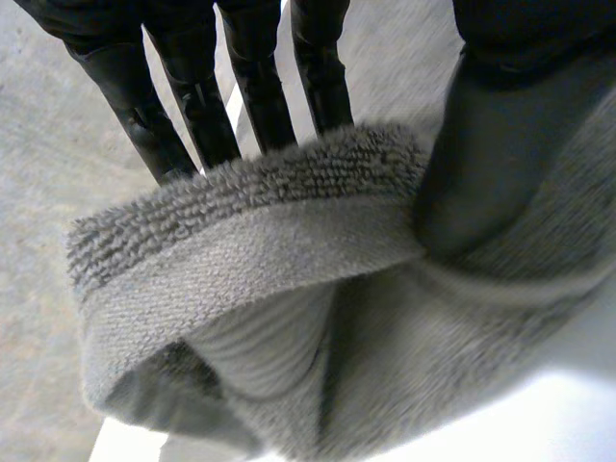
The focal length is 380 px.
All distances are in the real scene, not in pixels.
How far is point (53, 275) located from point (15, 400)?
0.625ft

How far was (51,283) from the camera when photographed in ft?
1.935

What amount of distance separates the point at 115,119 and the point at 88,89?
0.061 metres

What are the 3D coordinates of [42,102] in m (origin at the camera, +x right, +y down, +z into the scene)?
(-0.421, -0.209, 0.592)

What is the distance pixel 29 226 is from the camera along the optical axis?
1.896 feet

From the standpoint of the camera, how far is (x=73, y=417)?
0.598 m

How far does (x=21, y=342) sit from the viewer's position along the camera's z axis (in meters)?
0.568

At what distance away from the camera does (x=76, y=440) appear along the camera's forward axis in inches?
23.58

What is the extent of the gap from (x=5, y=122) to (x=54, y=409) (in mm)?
449

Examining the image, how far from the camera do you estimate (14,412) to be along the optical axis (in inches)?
22.11

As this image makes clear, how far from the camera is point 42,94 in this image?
593mm

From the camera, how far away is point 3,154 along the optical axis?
0.565 m

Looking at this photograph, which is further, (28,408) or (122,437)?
(28,408)

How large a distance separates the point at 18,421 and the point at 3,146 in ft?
1.359

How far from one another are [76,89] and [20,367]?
445 mm

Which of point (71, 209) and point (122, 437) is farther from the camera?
point (71, 209)

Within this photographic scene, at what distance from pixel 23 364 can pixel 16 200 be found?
0.818ft

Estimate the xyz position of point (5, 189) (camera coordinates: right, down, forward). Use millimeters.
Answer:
(-458, -68, 565)

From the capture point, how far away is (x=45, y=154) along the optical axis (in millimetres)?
592

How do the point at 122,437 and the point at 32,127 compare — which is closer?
the point at 122,437

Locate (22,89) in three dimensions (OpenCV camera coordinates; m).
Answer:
(-0.443, -0.225, 0.580)
